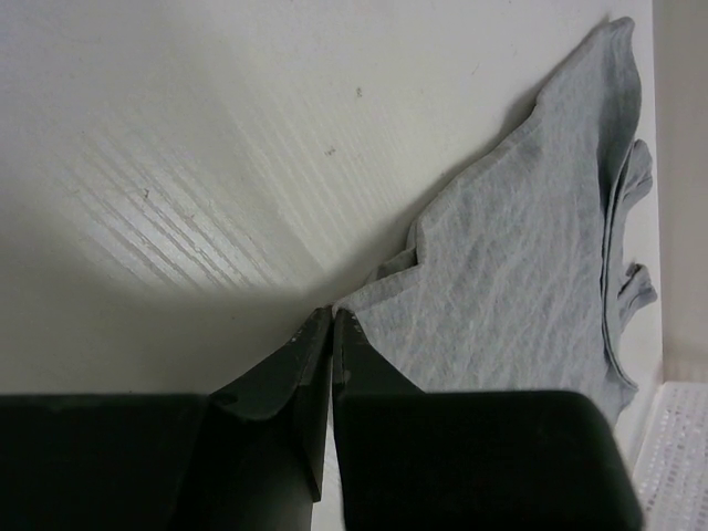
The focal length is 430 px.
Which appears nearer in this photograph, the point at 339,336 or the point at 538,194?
the point at 339,336

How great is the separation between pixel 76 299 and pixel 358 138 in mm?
103

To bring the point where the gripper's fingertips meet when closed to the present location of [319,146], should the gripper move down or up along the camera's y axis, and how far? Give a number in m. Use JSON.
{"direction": "up", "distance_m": 0.058}

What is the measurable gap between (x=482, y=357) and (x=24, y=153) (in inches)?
8.53

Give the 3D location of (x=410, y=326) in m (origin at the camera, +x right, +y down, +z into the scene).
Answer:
(0.028, 0.024, 0.185)

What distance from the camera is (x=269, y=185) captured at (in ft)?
0.434

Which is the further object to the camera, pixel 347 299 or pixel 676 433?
pixel 676 433

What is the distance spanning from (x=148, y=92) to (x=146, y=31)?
0.014 m

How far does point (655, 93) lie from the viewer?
42.2 centimetres

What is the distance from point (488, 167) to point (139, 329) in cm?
16.8

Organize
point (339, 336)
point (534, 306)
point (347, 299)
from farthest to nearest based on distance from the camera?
point (534, 306) > point (347, 299) > point (339, 336)

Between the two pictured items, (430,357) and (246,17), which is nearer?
(246,17)

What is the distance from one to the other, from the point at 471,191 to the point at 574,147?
12.7cm

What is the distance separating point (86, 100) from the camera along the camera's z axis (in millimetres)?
96

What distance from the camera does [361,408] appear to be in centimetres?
3.3

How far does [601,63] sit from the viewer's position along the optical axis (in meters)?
0.286

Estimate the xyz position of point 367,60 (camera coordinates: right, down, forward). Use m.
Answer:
(0.008, -0.075, 0.151)

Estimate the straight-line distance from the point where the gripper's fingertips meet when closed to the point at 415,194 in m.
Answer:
0.068

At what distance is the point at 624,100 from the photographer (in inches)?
12.24

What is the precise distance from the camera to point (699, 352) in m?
0.671

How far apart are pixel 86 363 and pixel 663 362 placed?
855 millimetres

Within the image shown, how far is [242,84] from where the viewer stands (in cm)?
12.1

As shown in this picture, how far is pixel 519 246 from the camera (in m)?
0.244

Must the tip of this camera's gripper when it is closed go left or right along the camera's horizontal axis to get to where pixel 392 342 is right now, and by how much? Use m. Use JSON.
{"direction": "right", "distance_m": 0.024}

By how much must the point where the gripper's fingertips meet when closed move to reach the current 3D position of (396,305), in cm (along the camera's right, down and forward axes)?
(2.5, -0.3, 2.6)

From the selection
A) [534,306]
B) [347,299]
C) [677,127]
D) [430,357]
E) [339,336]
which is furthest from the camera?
[677,127]

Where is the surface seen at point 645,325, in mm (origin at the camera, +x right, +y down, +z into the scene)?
(390, 70, 555)
